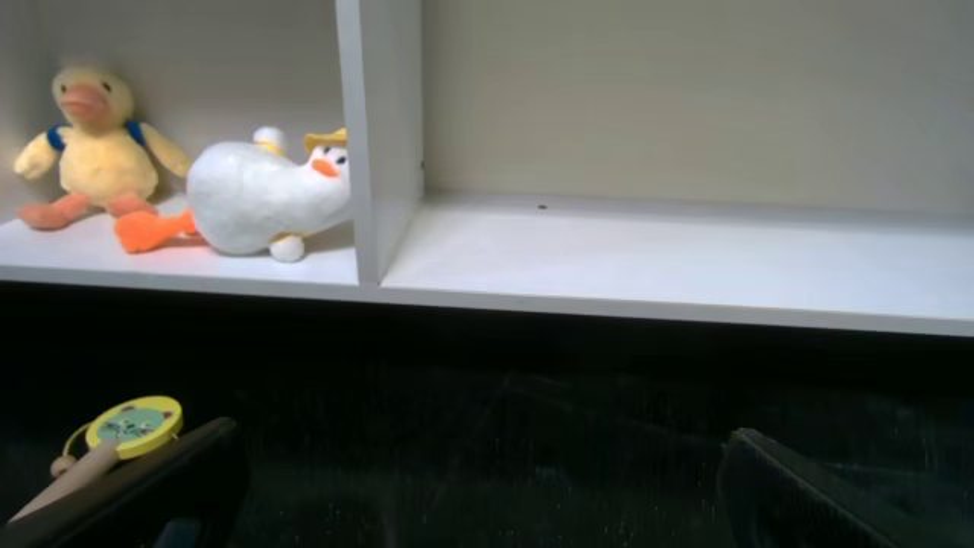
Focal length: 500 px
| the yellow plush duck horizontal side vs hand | Left |
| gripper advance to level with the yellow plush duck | 29 cm |
